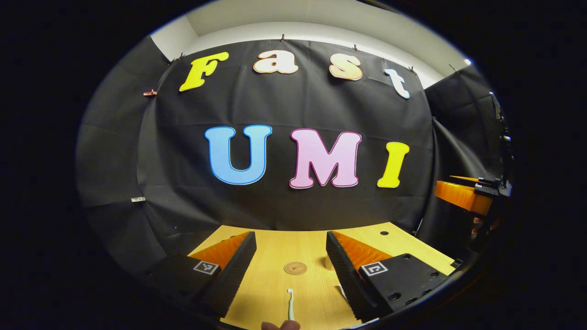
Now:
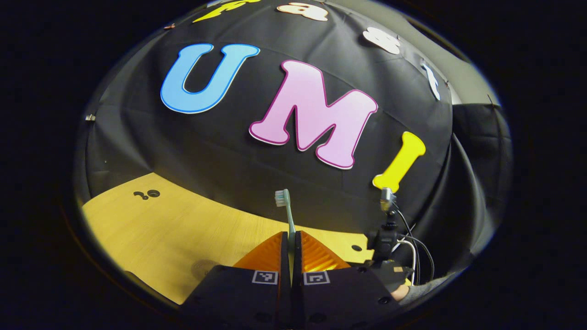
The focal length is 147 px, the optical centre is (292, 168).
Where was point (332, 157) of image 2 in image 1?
[343, 182]
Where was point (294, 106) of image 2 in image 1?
[310, 162]
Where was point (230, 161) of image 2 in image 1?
[283, 203]
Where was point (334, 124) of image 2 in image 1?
[337, 163]
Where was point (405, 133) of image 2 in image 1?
[388, 144]
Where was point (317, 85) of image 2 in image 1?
[317, 143]
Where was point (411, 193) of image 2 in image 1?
[414, 179]
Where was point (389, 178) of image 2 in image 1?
[388, 178]
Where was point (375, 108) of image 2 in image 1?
[360, 138]
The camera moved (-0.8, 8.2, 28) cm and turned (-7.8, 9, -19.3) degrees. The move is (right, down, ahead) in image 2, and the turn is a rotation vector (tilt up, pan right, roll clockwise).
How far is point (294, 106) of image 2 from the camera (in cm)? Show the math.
In image 1: (310, 162)
Lens distortion: too large to triangulate
Estimated depth ≈ 38.4 cm
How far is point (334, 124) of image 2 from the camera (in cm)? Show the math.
In image 1: (337, 163)
Lens distortion: too large to triangulate
Estimated depth ≈ 41.9 cm
